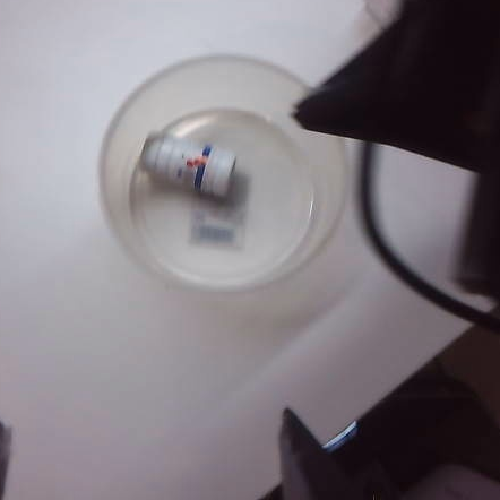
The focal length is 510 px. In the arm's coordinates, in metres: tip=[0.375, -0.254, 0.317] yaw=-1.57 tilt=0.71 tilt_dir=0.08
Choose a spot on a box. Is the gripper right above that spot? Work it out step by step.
Box: at (222, 171)
Going straight down, the gripper lands at: (202, 360)
Gap right in the picture: about 0.012 m
Gap up in the picture: about 0.128 m
Picture right, in the arm's axes = (cos(yaw), sin(yaw)) = (cos(-1.57), sin(-1.57)) = (0.001, -1.000)
Picture up, in the arm's axes = (-sin(yaw), cos(yaw)) = (1.000, 0.001)
Move = gap right * picture right + gap up * picture up = 0.012 * (0.001, -1.000) + 0.128 * (1.000, 0.001) = (0.128, -0.012) m
Goal = tip + move = (0.375, -0.254) + (0.128, -0.012) = (0.503, -0.266) m
Length of the move = sqrt(0.128^2 + (-0.012)^2) = 0.129 m
Lined up (within 0.02 m)? 0.129 >= 0.02, so no
